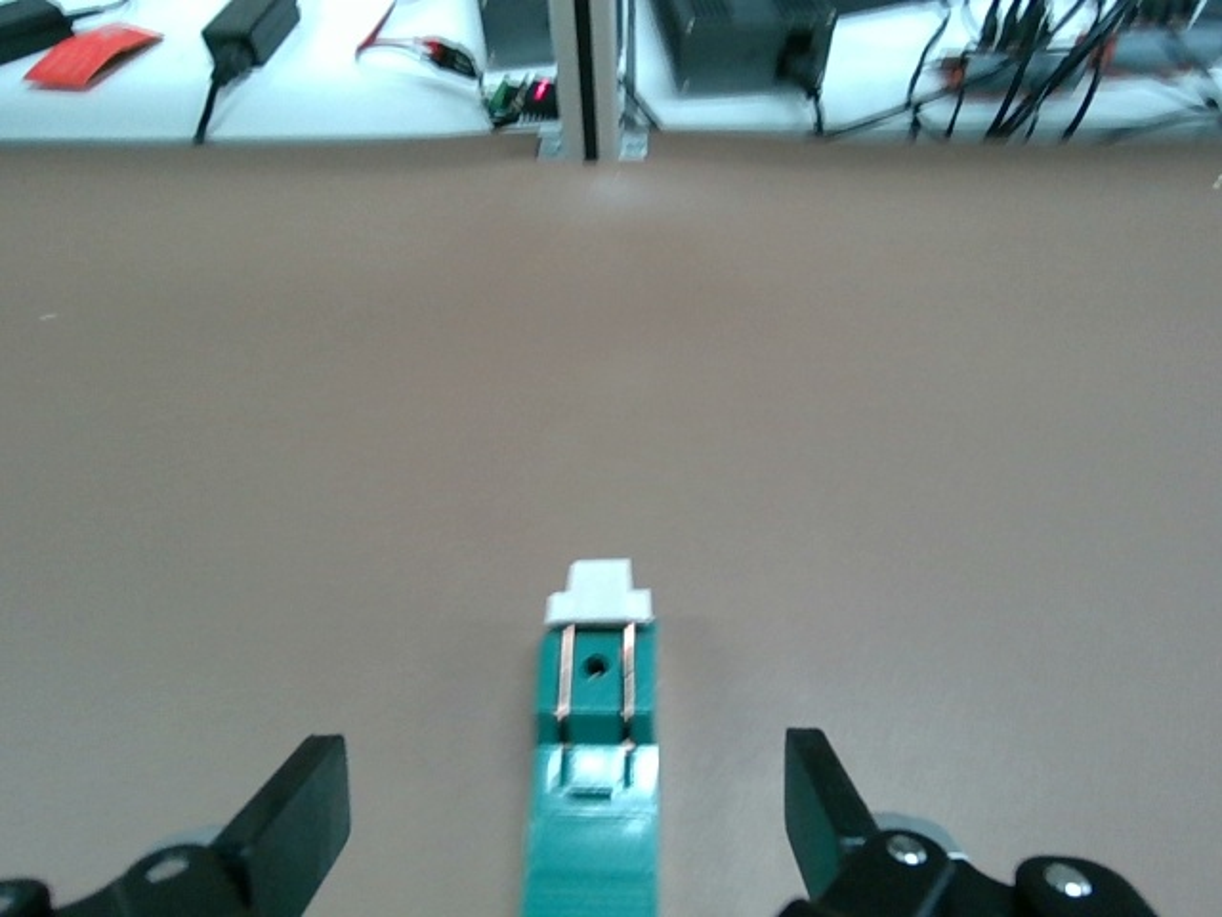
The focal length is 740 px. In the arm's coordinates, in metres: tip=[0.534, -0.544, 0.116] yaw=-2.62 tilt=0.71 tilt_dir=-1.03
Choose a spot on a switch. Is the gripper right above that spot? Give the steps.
Switch: at (594, 763)
Going straight down, the gripper lands at: (593, 824)
Error right in the picture ≈ 0.000 m
Error up in the picture ≈ 0.018 m
Picture right, in the arm's axes = (cos(yaw), sin(yaw)) = (cos(-2.62), sin(-2.62)) = (-0.867, -0.498)
Picture up, in the arm's axes = (-sin(yaw), cos(yaw)) = (0.498, -0.867)
Move = error right × picture right + error up × picture up = 0.000 × (-0.867, -0.498) + 0.018 × (0.498, -0.867) = (0.009, -0.016) m
Target = tip + move = (0.534, -0.544) + (0.009, -0.016) = (0.543, -0.560) m
Distance to move = √(0.009² + (-0.016)²) = 0.018 m
Lined up (within 0.02 m)? 0.018 < 0.02, so yes
